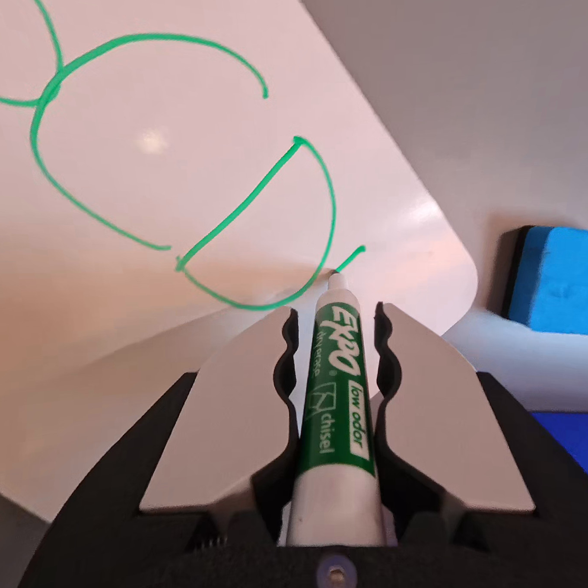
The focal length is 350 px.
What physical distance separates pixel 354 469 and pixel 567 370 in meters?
0.186

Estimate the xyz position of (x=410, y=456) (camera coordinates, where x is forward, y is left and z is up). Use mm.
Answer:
(65, -24, -33)

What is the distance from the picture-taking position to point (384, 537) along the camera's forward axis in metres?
0.057

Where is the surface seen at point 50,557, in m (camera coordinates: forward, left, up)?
(0.056, 0.038, -0.042)

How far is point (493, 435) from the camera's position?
0.222ft

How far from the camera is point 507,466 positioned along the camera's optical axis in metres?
0.061

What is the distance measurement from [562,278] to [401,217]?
0.080 metres

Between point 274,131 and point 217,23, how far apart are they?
1.54 inches

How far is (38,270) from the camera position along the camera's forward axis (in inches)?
5.93

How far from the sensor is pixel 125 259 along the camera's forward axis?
6.01 inches

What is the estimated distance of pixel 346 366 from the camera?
9.1cm

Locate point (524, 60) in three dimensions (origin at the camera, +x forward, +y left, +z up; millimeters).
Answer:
(155, -103, 102)

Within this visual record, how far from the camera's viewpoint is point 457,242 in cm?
16.2

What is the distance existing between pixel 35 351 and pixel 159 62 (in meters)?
0.122

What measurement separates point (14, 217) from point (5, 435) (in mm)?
90

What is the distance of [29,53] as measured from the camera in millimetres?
142

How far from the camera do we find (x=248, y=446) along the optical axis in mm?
72
